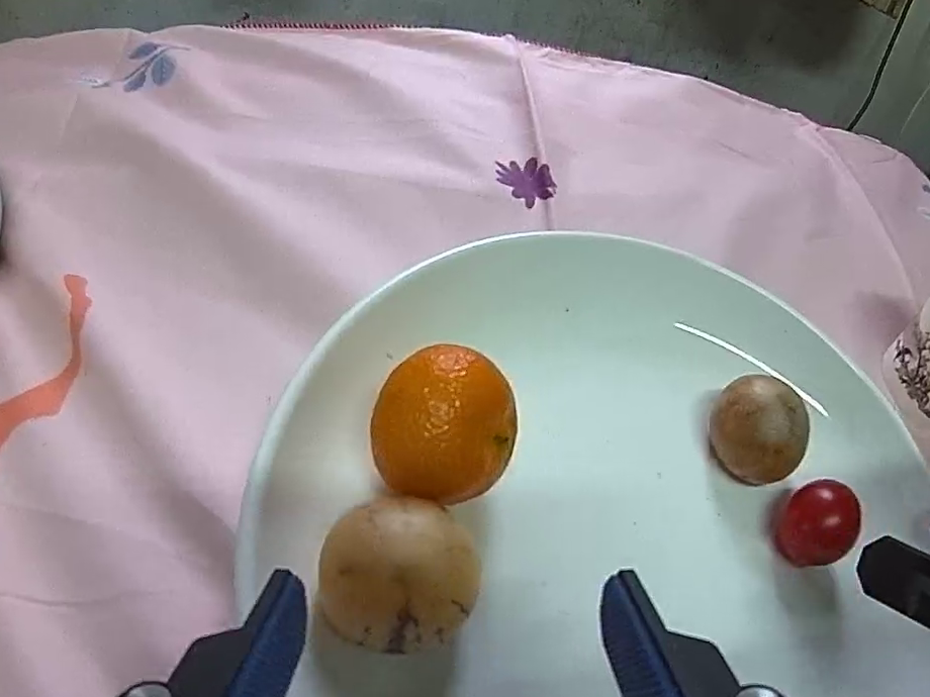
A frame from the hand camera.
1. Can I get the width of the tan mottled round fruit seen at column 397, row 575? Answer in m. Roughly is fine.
approx. 0.04 m
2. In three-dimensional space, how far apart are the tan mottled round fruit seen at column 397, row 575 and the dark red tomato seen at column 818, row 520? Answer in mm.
approx. 145 mm
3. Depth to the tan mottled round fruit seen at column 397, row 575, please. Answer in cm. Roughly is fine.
approx. 14 cm
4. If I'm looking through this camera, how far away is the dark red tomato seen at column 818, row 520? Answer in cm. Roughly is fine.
approx. 19 cm
